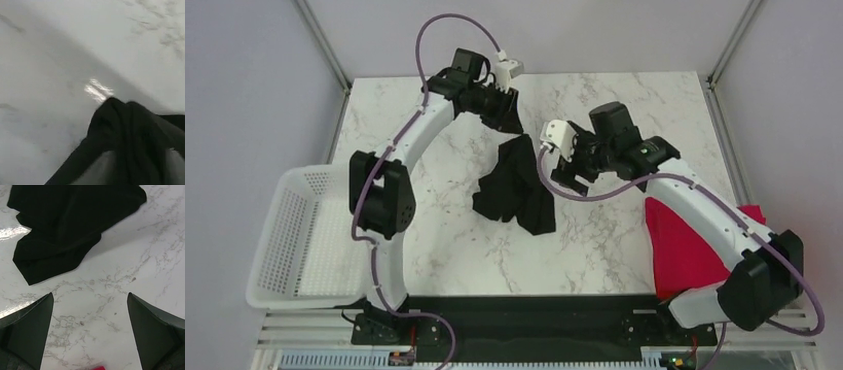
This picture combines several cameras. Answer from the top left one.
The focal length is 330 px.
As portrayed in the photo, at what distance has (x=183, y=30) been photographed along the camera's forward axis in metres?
0.34

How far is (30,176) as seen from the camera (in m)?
0.29

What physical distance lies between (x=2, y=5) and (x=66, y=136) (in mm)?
123

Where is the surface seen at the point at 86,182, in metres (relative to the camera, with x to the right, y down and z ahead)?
(-0.002, 0.029, 0.106)

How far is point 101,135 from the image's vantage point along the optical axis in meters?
0.30

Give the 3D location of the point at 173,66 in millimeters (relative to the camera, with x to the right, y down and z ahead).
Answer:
(83, -27, 334)

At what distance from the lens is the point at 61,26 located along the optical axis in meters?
0.31

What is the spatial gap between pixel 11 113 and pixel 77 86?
6.1cm

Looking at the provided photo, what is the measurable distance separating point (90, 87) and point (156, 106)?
0.07 m

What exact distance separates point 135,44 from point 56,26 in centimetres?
7.6

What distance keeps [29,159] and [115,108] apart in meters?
0.09

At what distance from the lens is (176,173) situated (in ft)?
0.37

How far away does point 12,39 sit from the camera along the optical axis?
294mm

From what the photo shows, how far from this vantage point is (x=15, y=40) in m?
0.29

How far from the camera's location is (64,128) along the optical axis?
0.30 m

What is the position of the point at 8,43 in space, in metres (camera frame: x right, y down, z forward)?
(-0.069, -0.041, 0.293)

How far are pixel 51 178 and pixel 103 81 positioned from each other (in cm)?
10.0

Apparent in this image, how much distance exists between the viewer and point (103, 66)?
31.4 cm
